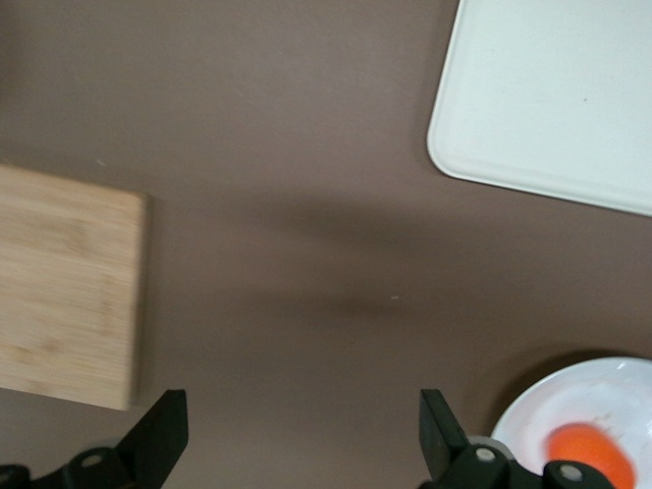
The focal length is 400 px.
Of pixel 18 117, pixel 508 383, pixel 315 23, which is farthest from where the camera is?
pixel 508 383

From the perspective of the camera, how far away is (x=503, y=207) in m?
0.371

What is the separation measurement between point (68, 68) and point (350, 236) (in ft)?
0.967

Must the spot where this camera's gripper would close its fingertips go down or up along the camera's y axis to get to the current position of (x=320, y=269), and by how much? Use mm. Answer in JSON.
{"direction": "up", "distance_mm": 42}

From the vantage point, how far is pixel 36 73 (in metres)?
0.349

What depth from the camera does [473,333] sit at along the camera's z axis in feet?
1.331

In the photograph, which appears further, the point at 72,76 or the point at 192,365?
the point at 192,365

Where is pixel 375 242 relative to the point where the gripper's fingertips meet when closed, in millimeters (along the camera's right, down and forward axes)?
(55, -68, 219)

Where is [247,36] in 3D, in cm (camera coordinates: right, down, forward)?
(-7.1, -18.3, 33.8)

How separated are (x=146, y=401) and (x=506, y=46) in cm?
50.5

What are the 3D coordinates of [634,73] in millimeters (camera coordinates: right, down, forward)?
(262, -150, 337)

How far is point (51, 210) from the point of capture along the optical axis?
36.9 centimetres

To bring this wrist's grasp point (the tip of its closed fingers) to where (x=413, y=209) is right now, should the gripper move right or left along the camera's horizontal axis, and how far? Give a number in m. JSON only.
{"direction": "right", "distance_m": 0.089}

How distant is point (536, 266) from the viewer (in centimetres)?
38.5

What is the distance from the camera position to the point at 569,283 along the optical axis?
0.389 meters

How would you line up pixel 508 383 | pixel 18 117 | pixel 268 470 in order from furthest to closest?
pixel 268 470 > pixel 508 383 > pixel 18 117

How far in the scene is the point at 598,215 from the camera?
370mm

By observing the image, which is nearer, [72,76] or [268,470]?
[72,76]

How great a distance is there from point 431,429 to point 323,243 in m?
0.264

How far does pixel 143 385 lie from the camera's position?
43.1 cm

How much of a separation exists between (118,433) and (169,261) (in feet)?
0.730

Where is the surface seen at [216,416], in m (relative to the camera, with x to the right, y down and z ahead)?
(-0.126, 0.187, 0.439)

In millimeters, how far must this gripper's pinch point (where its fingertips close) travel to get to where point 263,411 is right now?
302

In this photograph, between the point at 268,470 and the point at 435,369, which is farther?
the point at 268,470

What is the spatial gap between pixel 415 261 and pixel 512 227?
98 mm

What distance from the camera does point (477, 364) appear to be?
415 mm

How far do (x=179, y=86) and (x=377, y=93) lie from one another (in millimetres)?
176
